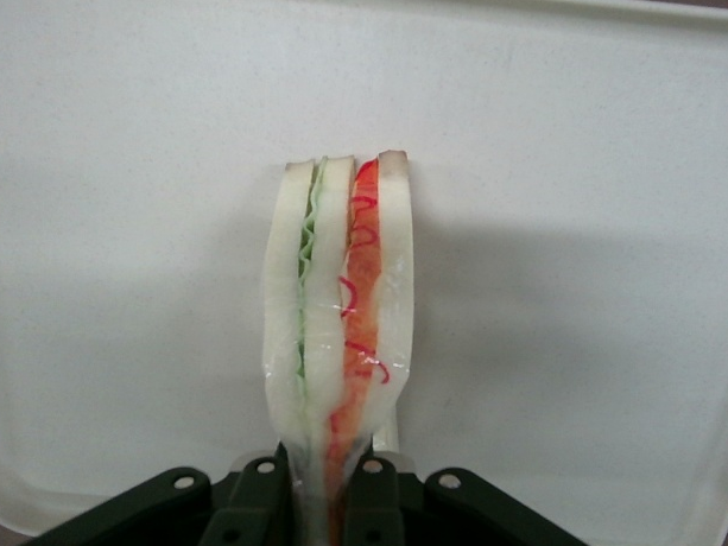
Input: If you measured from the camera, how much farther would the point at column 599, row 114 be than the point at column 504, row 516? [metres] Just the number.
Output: 0.090
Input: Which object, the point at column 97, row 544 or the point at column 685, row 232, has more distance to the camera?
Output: point at column 685, row 232
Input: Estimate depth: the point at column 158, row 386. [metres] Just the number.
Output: 0.220
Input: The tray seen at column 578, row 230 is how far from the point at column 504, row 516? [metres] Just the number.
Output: 0.139
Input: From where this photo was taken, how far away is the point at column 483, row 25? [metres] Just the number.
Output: 0.177
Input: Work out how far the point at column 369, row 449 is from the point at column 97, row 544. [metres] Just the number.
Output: 0.065
